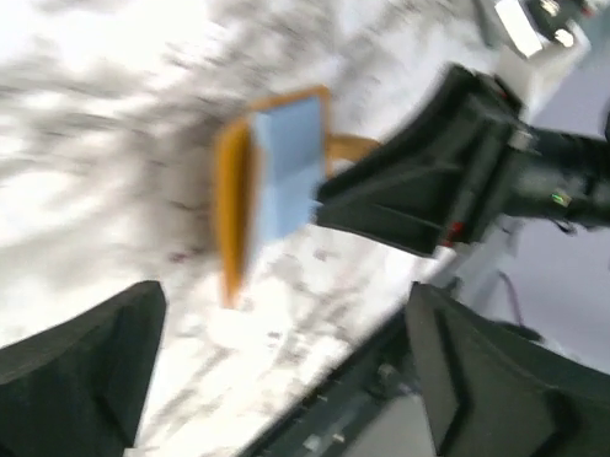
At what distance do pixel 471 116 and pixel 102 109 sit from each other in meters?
0.190

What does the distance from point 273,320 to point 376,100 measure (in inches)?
8.22

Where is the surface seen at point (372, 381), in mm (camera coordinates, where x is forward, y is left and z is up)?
(574, -80, -183)

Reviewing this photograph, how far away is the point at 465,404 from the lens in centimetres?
9.5

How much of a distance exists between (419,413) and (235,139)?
59.7 centimetres

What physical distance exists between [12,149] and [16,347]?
159 millimetres

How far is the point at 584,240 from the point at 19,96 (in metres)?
0.795

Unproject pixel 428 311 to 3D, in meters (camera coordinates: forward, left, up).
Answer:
(0.125, -0.032, -0.022)

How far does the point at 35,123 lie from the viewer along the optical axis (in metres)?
0.222

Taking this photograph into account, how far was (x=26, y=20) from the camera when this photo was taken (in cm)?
20.7

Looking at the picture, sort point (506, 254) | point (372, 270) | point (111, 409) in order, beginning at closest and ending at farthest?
1. point (111, 409)
2. point (372, 270)
3. point (506, 254)

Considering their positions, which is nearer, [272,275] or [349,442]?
[272,275]

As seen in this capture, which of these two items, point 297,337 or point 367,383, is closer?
point 297,337

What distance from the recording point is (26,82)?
0.702 feet

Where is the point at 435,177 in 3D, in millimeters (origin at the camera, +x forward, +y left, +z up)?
(276, -75, 29)

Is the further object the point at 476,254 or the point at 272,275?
the point at 476,254

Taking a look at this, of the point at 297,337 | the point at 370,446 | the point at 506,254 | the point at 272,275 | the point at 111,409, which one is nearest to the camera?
the point at 111,409

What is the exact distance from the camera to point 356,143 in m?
0.387

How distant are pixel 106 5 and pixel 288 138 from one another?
0.139 meters

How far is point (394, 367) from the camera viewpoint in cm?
59.8

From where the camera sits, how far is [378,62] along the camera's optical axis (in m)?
0.406

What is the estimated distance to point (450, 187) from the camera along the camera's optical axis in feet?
0.915

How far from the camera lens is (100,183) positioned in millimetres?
253
